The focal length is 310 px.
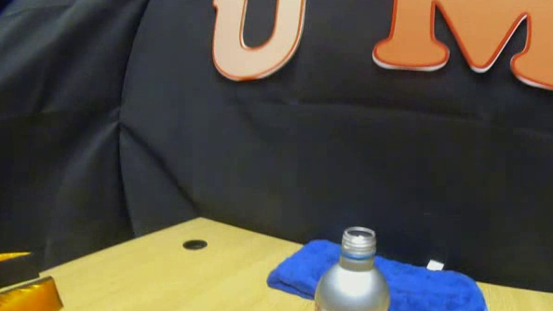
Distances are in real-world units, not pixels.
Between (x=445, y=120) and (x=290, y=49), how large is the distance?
299 millimetres

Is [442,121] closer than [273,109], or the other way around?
[442,121]

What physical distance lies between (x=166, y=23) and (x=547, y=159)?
92.5 centimetres

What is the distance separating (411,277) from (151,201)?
754mm

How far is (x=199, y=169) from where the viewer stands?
0.69 meters

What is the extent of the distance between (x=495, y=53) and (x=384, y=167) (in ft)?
0.85

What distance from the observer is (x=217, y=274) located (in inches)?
18.62

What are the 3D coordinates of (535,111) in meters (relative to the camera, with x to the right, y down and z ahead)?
(0.328, -0.091, 0.284)

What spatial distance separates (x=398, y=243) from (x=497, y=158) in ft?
0.74

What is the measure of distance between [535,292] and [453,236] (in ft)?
0.64

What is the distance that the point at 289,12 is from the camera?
51.2 cm

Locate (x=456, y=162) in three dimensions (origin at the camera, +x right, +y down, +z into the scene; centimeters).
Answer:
(25.0, 0.2, 36.7)

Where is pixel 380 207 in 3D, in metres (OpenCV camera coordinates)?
(0.165, 0.092, 0.450)

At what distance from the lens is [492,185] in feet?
1.11

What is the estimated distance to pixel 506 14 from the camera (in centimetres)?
28.2

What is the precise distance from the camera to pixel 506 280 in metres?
0.33

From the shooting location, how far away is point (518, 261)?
0.32 metres

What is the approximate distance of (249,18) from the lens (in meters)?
0.57

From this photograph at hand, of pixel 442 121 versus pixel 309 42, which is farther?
pixel 309 42

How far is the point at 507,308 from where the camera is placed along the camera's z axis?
28.0 cm
